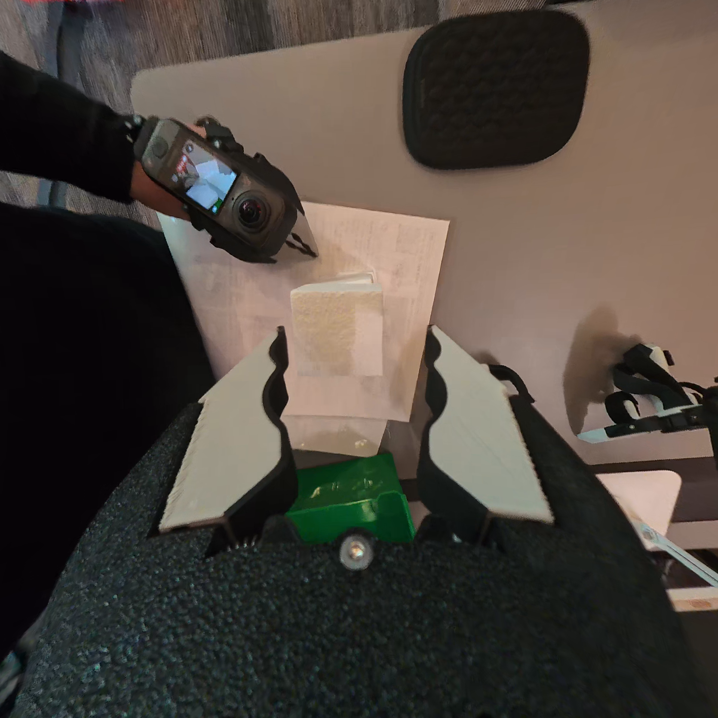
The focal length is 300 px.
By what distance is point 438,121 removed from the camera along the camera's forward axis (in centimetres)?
31.7

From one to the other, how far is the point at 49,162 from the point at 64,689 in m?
0.345

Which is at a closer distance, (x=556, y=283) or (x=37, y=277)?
(x=37, y=277)

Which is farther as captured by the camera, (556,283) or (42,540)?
(556,283)

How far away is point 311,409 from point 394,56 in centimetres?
42.7

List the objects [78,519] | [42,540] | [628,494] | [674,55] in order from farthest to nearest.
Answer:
[628,494], [674,55], [78,519], [42,540]

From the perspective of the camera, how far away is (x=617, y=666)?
0.132ft

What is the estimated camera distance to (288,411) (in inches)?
17.57

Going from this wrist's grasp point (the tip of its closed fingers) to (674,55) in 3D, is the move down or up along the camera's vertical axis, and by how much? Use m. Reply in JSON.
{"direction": "up", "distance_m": 0.297}

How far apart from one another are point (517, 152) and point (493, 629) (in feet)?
1.366

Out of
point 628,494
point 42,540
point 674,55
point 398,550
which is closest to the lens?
point 398,550

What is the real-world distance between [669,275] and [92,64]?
159.1 cm

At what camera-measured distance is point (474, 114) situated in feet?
1.032

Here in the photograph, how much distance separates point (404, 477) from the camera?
495mm

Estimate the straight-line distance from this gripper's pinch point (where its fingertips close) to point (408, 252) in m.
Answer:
0.265

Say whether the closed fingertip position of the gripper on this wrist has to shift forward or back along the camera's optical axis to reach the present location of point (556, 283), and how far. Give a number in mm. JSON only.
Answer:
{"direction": "forward", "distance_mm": 235}

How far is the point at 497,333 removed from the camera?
0.412 metres

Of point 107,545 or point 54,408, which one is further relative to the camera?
point 54,408

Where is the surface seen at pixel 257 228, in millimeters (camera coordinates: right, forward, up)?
(-67, 201, 87)

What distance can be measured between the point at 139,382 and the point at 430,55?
0.427 meters

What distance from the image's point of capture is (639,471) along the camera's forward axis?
477 mm

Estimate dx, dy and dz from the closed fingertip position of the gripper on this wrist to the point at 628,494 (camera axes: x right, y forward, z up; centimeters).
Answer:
(43.5, 33.4, -23.3)

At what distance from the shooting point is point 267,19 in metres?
0.911

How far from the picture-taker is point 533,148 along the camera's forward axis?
0.326 metres

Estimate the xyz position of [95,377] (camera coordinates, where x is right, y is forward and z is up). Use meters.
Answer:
(-0.213, 0.243, -0.015)

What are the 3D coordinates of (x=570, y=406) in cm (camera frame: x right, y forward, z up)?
(31.2, 44.4, -7.0)

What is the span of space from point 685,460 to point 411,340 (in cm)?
47.6
